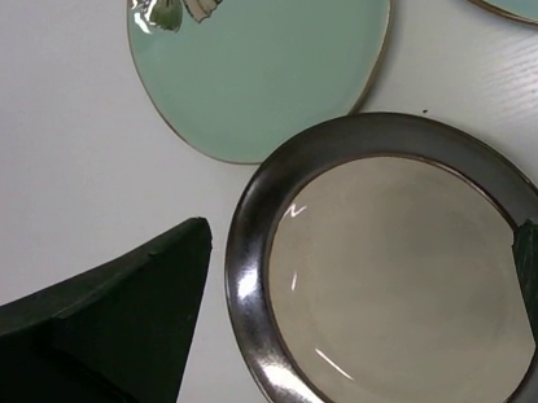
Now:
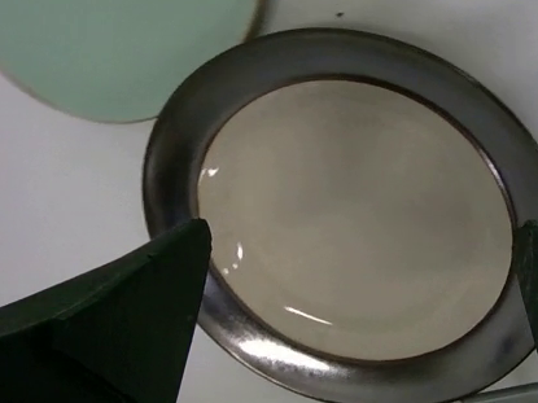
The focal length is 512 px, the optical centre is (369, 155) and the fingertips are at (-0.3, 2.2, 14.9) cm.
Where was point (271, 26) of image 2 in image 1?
[371, 109]
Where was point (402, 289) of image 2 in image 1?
[427, 361]
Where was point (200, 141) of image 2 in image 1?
[291, 188]
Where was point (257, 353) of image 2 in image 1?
[276, 380]
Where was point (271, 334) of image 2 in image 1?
[294, 369]
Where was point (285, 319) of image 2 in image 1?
[311, 360]
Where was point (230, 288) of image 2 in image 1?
[273, 314]
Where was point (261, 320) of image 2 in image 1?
[289, 353]
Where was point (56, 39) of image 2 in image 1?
[203, 91]
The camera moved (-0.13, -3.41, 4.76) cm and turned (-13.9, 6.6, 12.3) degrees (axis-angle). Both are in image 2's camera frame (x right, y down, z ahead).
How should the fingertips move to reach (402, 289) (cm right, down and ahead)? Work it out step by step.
Same point in image 1: (427, 361)
Lens distortion: small
With the camera's turn undone = (427, 361) rotated by (13.9, -6.6, -12.3) degrees = (393, 217)
Shift in y = 217 - 289 = -72 px
Pixels from centre = 217 - 155 = 62 px
Depth = (focal length × move down - pixels from centre × move ahead) / shift = (512 × (-3.41) - 62 × 4.76) / (-72) = (-1745.92 - 295.12) / (-72) = -2041.04 / (-72) = 28.3 cm
Right of the camera = (x - centre x) × depth / focal length = (402 - 369) × 28.3 / 512 = 1.8 cm
Down from the camera = (y - centre y) × depth / focal length = (289 - 155) × 28.3 / 512 = 7.4 cm
Offset = (right, down, depth) - fingertips = (1.8, 7.4, 28.3) - (-0.3, 2.2, 14.9) = (2.1, 5.2, 13.4) cm
Between the fingers? no
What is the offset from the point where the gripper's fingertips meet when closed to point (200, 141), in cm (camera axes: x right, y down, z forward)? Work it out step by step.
Same point in image 1: (291, 188)
Lens distortion: small
With the camera's turn undone = (291, 188) rotated by (13.9, -6.6, -12.3) degrees = (224, 86)
Shift in y = 86 - 141 = -55 px
Pixels from centre = 86 - 155 = -69 px
Depth = (focal length × move down - pixels from centre × move ahead) / shift = (512 × (-3.41) - (-69) × 4.76) / (-55) = (-1745.92 - (-328.44)) / (-55) = -1417.48 / (-55) = 25.8 cm
Right of the camera = (x - centre x) × depth / focal length = (200 - 369) × 25.8 / 512 = -8.5 cm
Down from the camera = (y - centre y) × depth / focal length = (141 - 155) × 25.8 / 512 = -0.7 cm
Offset = (right, down, depth) - fingertips = (-8.5, -0.7, 25.8) - (-0.3, 2.2, 14.9) = (-8.2, -2.9, 10.9) cm
Between the fingers? no
